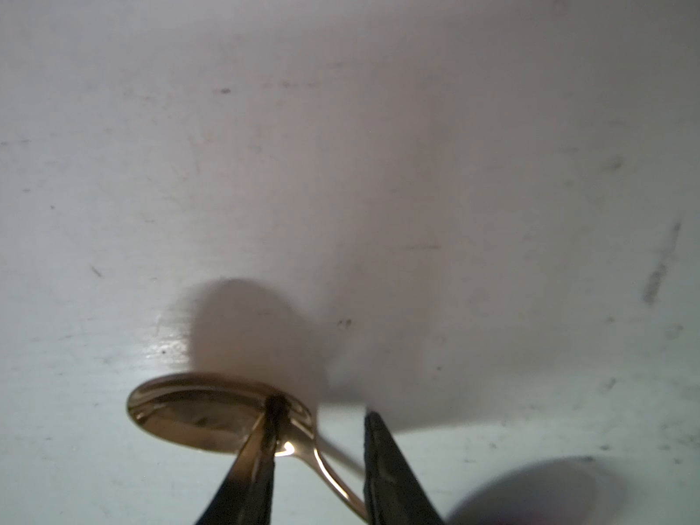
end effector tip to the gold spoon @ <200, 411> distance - 4 centimetres.
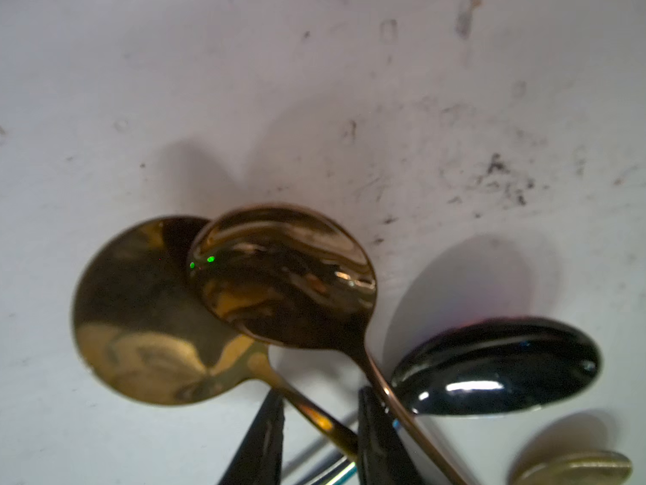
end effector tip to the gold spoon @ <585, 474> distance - 10 centimetres.
